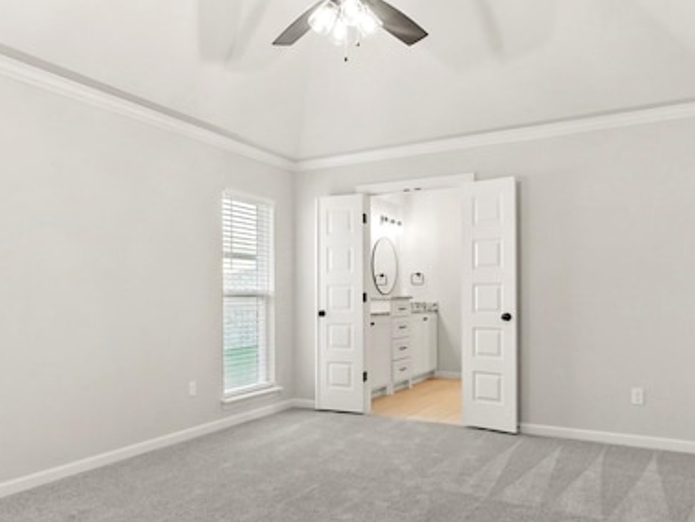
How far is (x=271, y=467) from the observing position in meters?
3.83

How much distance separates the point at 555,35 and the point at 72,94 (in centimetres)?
327

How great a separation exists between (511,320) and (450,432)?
106 centimetres

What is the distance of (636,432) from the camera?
4.55 m

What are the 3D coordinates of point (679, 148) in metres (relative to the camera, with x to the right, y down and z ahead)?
(2.46, -0.83, 4.55)

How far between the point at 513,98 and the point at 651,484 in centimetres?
290

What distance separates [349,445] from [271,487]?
1.11 metres

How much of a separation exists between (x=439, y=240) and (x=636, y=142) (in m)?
4.07

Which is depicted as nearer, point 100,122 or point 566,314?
point 100,122

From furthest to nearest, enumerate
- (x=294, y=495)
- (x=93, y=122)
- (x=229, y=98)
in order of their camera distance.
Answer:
(x=229, y=98) → (x=93, y=122) → (x=294, y=495)

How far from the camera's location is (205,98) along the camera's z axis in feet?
14.7

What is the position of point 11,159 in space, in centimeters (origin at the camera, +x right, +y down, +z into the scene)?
(-200, -60, 340)

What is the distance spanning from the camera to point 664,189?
15.0 ft

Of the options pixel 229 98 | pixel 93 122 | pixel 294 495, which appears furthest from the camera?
pixel 229 98

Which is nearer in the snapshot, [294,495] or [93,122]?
[294,495]

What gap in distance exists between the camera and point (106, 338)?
395 centimetres

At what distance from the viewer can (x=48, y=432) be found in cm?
354

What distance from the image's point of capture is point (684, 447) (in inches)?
172

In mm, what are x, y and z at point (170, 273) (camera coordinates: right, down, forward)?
(-1388, 104, 4499)

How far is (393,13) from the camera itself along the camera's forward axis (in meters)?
2.96

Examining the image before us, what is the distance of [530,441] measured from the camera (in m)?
4.62

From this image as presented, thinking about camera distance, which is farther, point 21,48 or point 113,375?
point 113,375

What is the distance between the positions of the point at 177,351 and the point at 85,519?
5.66ft
